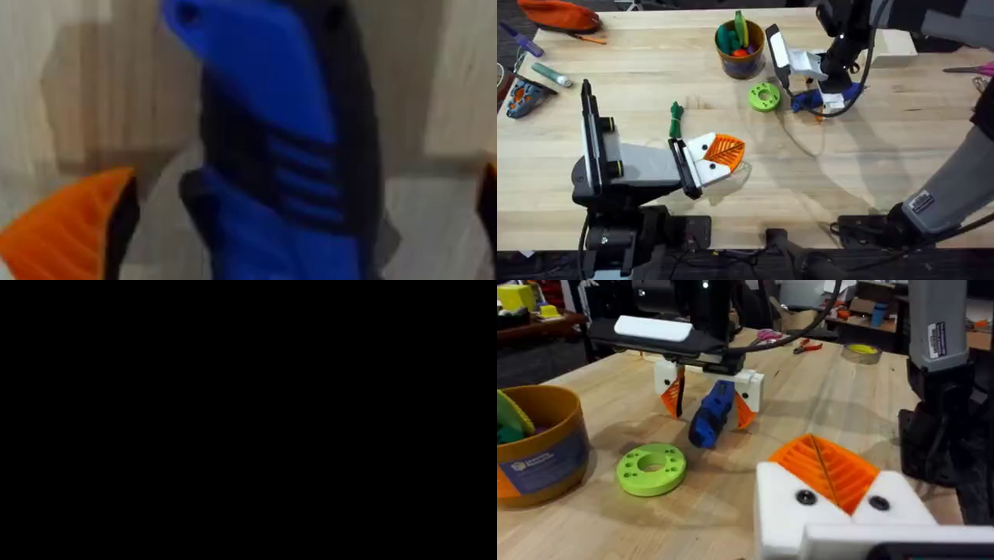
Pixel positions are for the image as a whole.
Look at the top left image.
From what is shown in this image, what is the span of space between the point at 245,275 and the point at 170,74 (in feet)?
0.206

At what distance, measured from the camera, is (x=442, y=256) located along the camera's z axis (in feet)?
0.710

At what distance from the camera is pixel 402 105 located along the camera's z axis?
18.9 cm

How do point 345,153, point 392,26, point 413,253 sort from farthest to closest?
1. point 413,253
2. point 392,26
3. point 345,153

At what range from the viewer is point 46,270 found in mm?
168

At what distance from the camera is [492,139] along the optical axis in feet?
0.632

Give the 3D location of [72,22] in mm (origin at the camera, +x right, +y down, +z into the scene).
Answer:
(-49, -33, 185)

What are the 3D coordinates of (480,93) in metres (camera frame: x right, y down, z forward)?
(0.069, -0.014, 0.186)

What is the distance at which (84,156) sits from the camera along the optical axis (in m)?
0.207

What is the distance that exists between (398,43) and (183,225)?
3.69 inches

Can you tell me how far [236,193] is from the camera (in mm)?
187

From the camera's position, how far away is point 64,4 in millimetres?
183

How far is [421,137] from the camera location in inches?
7.64

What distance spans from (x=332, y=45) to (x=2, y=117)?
0.341 ft

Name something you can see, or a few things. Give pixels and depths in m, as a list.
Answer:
- blue screwdriver [283, 187]: 0.162 m

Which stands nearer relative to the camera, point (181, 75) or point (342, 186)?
point (342, 186)

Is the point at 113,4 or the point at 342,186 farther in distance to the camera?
the point at 113,4
